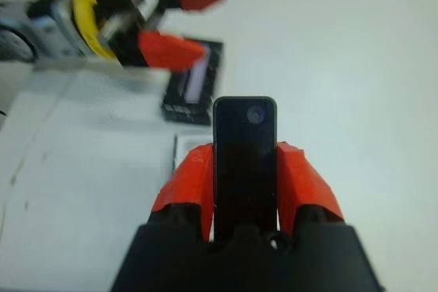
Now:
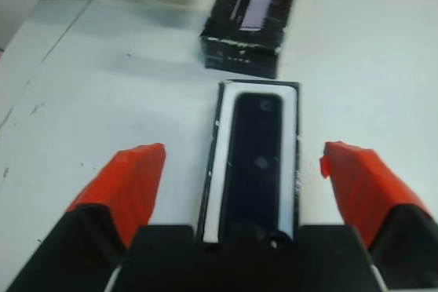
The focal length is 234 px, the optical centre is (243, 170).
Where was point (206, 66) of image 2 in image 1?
[166, 123]
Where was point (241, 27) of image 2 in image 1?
[186, 101]
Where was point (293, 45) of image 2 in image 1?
hidden
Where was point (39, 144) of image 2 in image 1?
[49, 183]
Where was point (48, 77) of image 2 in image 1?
[49, 134]
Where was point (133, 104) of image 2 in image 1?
[116, 151]
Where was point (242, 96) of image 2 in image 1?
[189, 144]
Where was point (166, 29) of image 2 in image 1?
[135, 97]
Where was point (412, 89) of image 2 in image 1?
[293, 132]
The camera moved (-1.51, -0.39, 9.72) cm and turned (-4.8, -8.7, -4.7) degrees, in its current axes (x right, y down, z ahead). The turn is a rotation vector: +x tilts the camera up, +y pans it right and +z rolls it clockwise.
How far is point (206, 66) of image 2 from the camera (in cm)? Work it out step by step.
Same point in image 1: (166, 123)
Lens distortion: small
Corrected for the turn = (166, 123) rotated by (4.8, 8.7, 4.7) degrees = (207, 100)
Disparity in y = 100 - 66 = 34 px
Pixels from centre = 100 - 170 = -70 px
Depth = (focal length * move down - pixels from centre * move ahead) / disparity = (234 * (-0.39) - (-70) * 9.72) / 34 = (-91.26 - (-680.4)) / 34 = 589.14 / 34 = 17.3 cm
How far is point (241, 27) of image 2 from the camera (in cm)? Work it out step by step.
Same point in image 1: (186, 101)
Lens distortion: small
Corrected for the turn = (186, 101) rotated by (4.8, 8.7, 4.7) degrees = (228, 78)
Disparity in y = 78 - 27 = 51 px
Pixels from centre = 78 - 170 = -92 px
Depth = (focal length * move down - pixels from centre * move ahead) / disparity = (234 * (-0.39) - (-92) * 9.72) / 51 = (-91.26 - (-894.24)) / 51 = 802.98 / 51 = 15.7 cm
